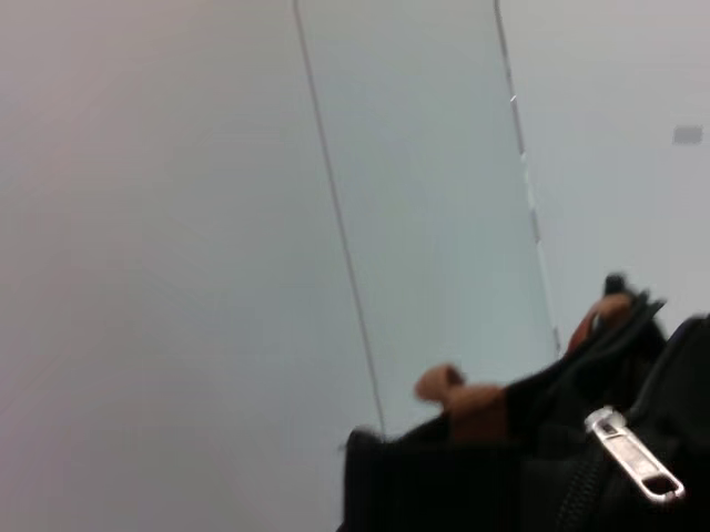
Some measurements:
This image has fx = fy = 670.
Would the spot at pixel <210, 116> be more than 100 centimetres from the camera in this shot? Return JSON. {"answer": false}
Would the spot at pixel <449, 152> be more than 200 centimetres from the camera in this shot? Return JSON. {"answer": false}
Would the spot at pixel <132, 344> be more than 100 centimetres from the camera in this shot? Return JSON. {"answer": false}
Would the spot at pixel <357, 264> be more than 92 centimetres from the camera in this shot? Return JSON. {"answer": false}
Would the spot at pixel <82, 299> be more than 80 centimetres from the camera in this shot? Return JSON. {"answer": false}
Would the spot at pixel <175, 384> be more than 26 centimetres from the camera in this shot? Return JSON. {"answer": true}
